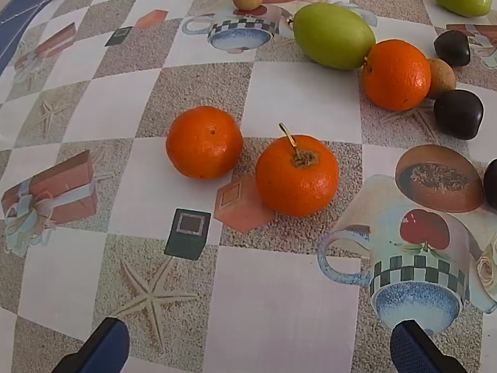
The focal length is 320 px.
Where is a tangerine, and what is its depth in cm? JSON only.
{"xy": [298, 178], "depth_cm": 12.2}
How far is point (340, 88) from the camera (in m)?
0.168
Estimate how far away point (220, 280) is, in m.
0.143
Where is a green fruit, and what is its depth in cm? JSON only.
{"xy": [332, 34], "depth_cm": 14.5}
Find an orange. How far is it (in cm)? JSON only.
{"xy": [204, 140], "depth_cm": 13.6}
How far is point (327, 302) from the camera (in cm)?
13.3
